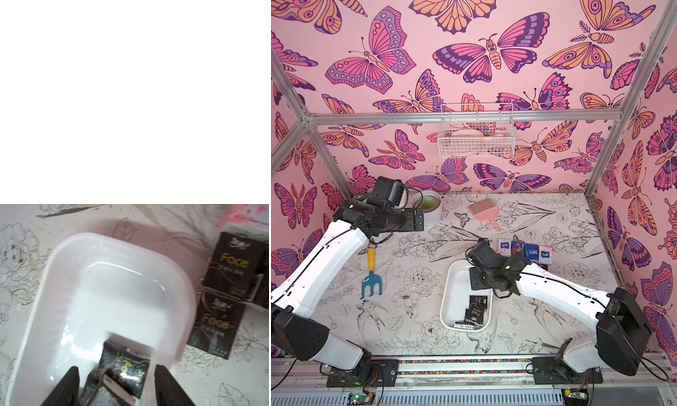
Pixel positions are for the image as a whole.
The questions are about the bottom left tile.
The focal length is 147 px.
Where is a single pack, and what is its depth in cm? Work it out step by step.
Pixel: (213, 325)
Opposite edges: (206, 351), (224, 297)
Apparent size = √((224 − 206)² + (351 − 297)²) = 57 px
Actual size ≈ 6.2 cm
Depth = focal length × actual size / apparent size = 147 × 6.2 / 57 = 16.0 cm
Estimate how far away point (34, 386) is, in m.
0.20
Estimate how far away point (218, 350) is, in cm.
16.8
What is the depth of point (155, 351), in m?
0.20
